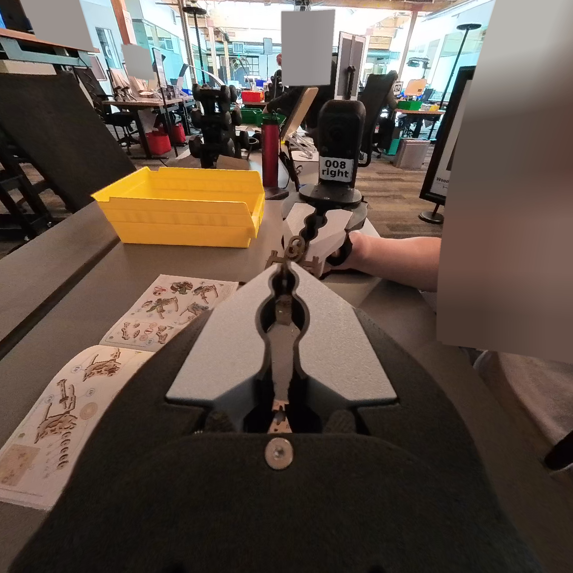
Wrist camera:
1. When you look at this photo, can you tell me which of the two, the assembly at pixel x=294, y=248 or the grey table at pixel x=62, y=279, is positioned farther away from the camera that took it?
Farther: the grey table
2. In terms of distance to the camera, which is greater: the spot at pixel x=193, y=150 or the yellow bin at pixel x=183, y=211?
The spot at pixel x=193, y=150 is farther.
3. The spot at pixel x=513, y=508 — depth? (Unit: inches)
Depth: 7.9 inches.
